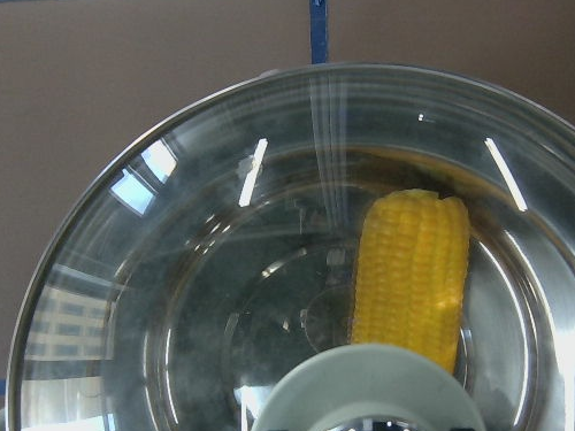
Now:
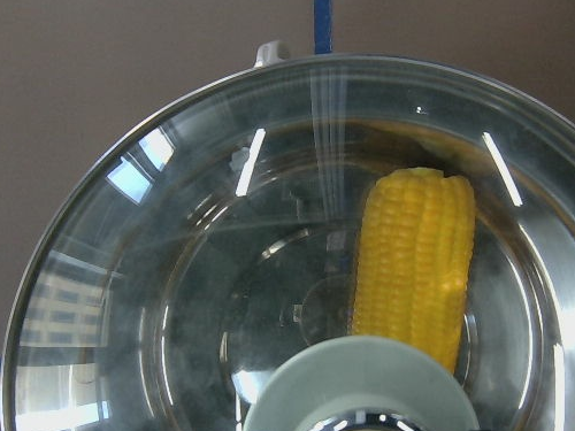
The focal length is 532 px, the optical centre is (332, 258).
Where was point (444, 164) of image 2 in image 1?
[439, 185]
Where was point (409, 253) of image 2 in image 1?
[406, 272]
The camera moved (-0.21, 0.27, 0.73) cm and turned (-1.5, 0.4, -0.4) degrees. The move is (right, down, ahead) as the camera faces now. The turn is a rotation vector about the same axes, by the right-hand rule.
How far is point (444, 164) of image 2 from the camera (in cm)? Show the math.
Same point in image 1: (439, 185)
Lens distortion: small
Corrected for the turn = (439, 185) rotated by (1.5, -0.4, 0.4) degrees = (436, 172)
Shift in x = 436 − 444 = -8 px, too small to triangulate
Estimated depth ≈ 22.2 cm
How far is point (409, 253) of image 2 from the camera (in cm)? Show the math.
Same point in image 1: (406, 272)
Lens distortion: small
Corrected for the turn = (406, 272) rotated by (1.5, -0.4, 0.4) degrees = (402, 259)
Shift in x = 402 − 409 = -7 px, too small to triangulate
Estimated depth ≈ 22.5 cm
